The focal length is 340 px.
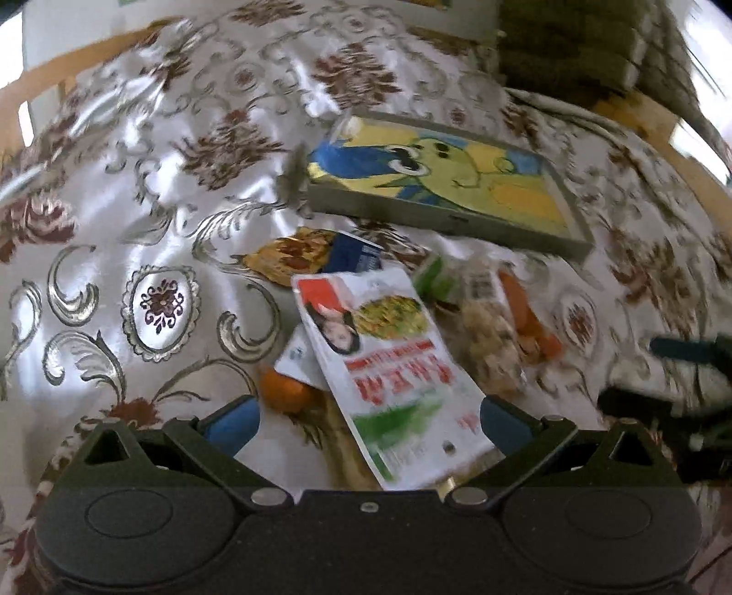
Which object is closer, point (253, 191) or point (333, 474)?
point (333, 474)

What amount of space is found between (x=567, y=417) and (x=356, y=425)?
17.1 cm

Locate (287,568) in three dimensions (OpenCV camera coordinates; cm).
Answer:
(-1.3, 3.9, 4.1)

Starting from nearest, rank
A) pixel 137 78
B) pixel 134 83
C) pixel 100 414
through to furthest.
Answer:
pixel 100 414
pixel 134 83
pixel 137 78

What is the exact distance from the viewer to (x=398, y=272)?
0.279 meters

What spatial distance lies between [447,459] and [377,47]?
0.701m

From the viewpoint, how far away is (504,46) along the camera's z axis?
641 mm

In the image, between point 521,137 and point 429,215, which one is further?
point 521,137

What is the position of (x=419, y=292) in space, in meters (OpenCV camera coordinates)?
(0.041, -0.019, 0.284)

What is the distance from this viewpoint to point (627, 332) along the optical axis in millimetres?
308

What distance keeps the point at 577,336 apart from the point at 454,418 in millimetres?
182

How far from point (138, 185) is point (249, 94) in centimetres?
27.1

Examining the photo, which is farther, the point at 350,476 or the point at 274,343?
the point at 274,343

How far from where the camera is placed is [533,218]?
0.413m

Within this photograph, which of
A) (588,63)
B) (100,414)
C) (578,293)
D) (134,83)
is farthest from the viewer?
(588,63)

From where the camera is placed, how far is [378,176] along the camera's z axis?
0.421 metres

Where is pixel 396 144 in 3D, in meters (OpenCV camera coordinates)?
(0.041, -0.263, 0.479)

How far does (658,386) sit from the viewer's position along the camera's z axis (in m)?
0.254

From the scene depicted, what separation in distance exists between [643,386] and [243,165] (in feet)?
1.655

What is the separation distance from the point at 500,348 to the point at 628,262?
311 mm

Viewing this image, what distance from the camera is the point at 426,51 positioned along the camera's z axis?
1.795 ft

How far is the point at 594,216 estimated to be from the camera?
408mm

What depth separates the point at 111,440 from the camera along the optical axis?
0.229ft
